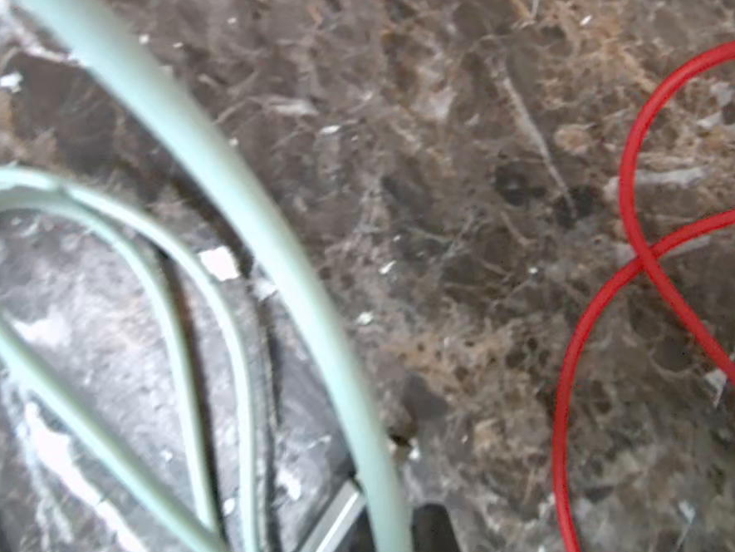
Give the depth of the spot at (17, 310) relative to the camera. 161mm
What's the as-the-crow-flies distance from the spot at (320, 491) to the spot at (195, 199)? 79mm
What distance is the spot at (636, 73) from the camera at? 132mm
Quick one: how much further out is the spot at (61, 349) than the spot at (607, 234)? 23mm
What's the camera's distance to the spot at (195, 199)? 151mm
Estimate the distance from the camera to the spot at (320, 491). 153mm
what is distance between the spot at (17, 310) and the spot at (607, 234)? 159mm
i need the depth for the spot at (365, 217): 145mm
